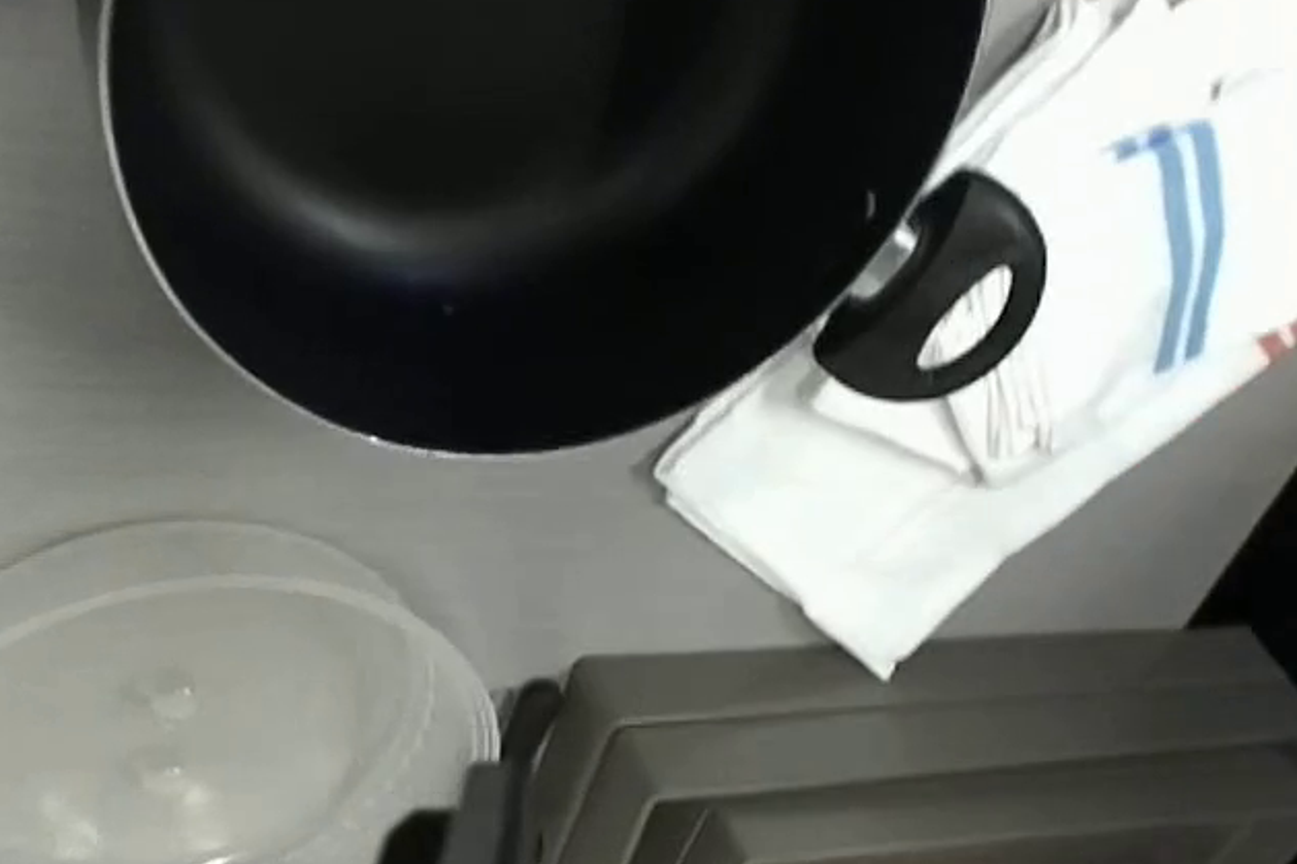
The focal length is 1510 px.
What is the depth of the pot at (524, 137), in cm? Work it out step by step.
True span ≈ 28.2 cm
Opposite edges: (118, 178), (986, 178)
Span in pixels = 986 − 118 = 868 px
Distance = focal length × true span / span in pixels = 1510 × 28.2 / 868 = 49.1 cm
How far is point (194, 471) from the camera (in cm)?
56.1
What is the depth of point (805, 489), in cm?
66.9
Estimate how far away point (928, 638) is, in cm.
80.6
